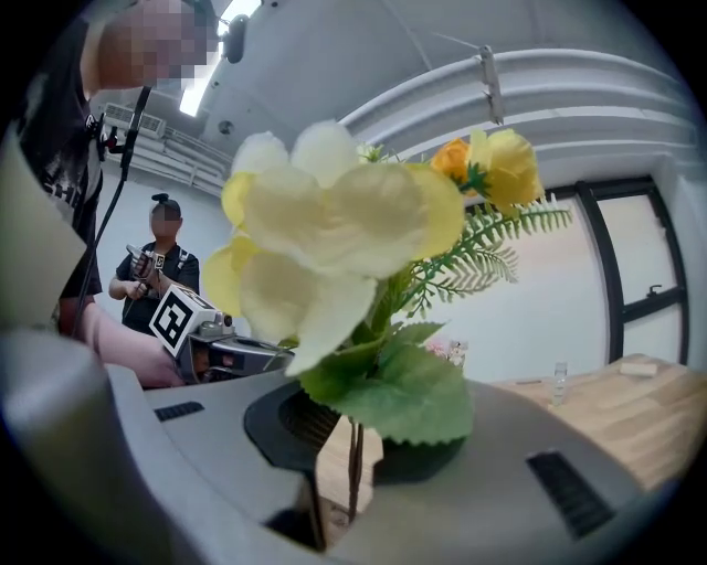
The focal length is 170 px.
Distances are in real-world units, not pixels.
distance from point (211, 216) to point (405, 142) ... 104.6 in
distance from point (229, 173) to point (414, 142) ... 98.6 in
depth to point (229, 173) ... 71.4 in
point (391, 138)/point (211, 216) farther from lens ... Point (211, 216)
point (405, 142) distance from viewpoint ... 30.2 in
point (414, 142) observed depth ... 29.8 in
